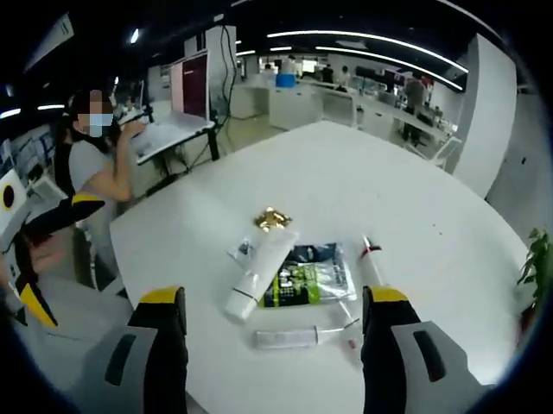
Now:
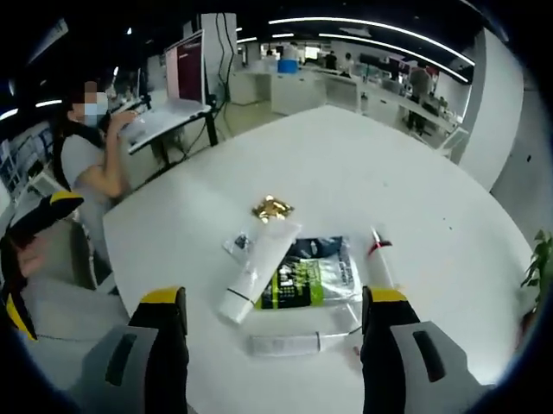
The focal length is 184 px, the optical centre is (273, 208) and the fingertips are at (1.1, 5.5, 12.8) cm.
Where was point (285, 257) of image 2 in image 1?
[284, 261]
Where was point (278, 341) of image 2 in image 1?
[280, 335]
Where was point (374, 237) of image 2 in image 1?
[365, 243]
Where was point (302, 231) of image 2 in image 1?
[300, 239]
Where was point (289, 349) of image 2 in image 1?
[290, 342]
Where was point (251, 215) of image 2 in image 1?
[253, 224]
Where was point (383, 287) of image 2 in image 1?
[381, 287]
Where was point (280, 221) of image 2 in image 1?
[279, 230]
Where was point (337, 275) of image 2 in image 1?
[331, 277]
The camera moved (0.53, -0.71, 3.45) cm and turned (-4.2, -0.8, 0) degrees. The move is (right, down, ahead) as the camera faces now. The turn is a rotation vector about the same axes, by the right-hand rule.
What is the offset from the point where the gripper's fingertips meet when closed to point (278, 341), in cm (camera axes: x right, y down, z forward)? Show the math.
Same point in image 1: (280, 335)
Lens distortion: too large to triangulate
Depth by eye ≈ 17.4 cm
Right of the camera ≈ 0.6 cm
Down from the camera ≈ 15.6 cm
Offset = (right, down, depth) - fingertips = (0.6, 15.6, 17.4) - (1.1, 5.5, 12.8) = (-0.5, 10.1, 4.6) cm
Would closing now pinch that exact spot? no
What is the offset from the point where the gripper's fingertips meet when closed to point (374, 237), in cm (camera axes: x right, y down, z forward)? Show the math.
Same point in image 1: (365, 243)
Lens distortion: too large to triangulate
Depth by eye ≈ 26.9 cm
Right of the camera ≈ 16.8 cm
Down from the camera ≈ 4.9 cm
Offset = (right, down, depth) - fingertips = (16.8, 4.9, 26.9) - (1.1, 5.5, 12.8) = (15.7, -0.6, 14.1) cm
Would closing now pinch that exact spot? no
